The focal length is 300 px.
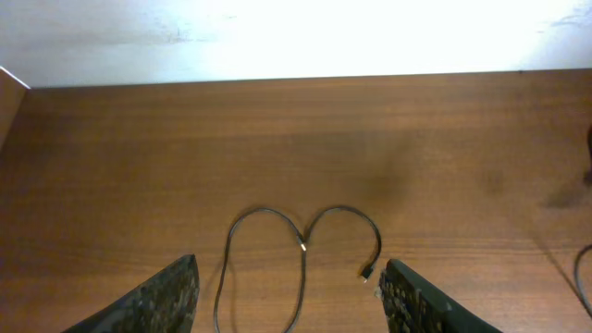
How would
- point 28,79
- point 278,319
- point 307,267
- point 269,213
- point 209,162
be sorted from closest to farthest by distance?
1. point 278,319
2. point 307,267
3. point 269,213
4. point 209,162
5. point 28,79

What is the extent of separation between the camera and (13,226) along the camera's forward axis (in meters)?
0.575

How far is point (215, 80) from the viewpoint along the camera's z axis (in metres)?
0.714

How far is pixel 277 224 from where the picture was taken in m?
0.572

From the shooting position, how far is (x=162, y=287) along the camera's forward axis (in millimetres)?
69

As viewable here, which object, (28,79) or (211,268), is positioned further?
(28,79)

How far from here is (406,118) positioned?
2.181 feet

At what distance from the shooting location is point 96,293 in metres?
0.524

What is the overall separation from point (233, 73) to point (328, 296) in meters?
0.518

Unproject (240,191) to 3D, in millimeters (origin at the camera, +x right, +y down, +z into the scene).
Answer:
(-113, 47, 601)

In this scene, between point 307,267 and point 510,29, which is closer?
point 307,267

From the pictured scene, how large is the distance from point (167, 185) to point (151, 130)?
0.467 ft

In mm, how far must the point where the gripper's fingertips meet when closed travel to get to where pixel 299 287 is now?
465

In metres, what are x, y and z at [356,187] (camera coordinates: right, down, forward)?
(0.120, 0.040, 0.600)

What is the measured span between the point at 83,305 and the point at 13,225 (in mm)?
228

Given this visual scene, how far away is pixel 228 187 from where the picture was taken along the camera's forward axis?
23.78 inches

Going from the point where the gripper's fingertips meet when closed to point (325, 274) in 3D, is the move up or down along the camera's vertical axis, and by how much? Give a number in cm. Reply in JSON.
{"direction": "down", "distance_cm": 15.7}

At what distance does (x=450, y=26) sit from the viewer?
0.591 m

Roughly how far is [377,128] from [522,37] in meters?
0.351

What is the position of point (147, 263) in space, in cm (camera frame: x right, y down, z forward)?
(-27.2, 17.5, 54.5)

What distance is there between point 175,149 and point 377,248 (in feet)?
1.503

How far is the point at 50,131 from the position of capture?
0.663 meters

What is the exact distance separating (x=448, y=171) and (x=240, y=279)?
0.460 meters

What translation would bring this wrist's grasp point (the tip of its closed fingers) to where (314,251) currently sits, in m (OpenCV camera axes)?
(0.035, 0.120, 0.455)

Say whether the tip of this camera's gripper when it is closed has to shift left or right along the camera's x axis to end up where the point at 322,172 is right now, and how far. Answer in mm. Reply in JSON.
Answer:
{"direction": "right", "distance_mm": 53}

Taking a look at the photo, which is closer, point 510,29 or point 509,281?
point 509,281

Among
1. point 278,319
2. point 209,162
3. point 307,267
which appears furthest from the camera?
point 209,162
